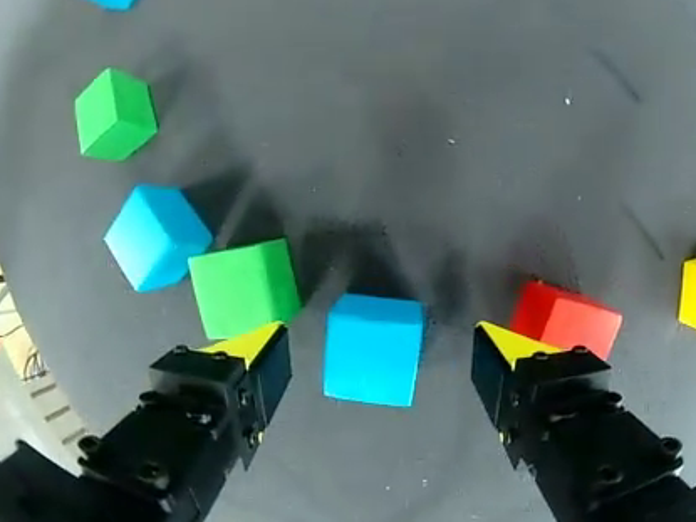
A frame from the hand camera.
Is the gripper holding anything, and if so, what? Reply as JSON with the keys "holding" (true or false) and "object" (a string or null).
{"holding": false, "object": null}
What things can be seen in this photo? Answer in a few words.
Coloured blocks, gripper fingers, dark surface
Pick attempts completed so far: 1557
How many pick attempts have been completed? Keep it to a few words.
1557 pick attempts
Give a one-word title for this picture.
Blocks
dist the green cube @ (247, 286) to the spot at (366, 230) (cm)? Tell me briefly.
Just about 4.9 centimeters.
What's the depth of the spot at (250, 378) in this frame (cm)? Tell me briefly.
It's about 8.4 centimeters away.
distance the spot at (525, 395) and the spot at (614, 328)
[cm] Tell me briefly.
Just about 5.7 centimeters.
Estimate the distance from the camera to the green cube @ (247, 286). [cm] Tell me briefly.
Looks like 11.4 centimeters.
